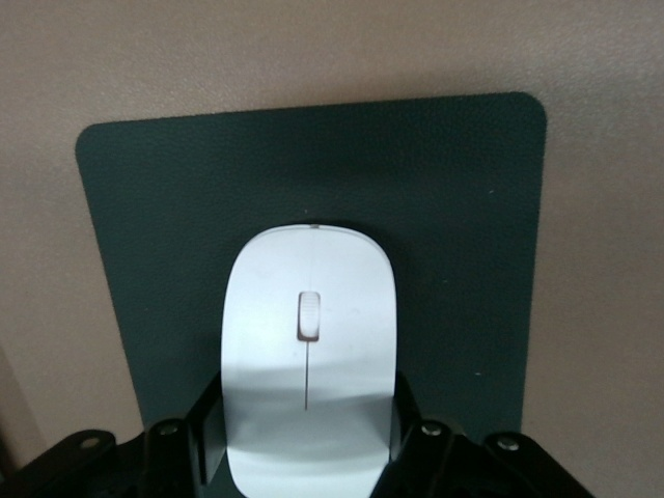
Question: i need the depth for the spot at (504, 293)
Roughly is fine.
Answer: Roughly 156 millimeters.

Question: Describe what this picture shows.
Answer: A white computer mouse sits between the black jaws of a gripper, over a dark green pad on a brownish surface.

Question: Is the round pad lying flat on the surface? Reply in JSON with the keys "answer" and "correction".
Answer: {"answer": "yes", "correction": "The pad is not round; it is four-sided with rounded corners."}

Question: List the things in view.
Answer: Computer mouse, dark green pad, gripper jaws, brownish surface

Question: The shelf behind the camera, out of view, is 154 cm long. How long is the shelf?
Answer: 154 cm

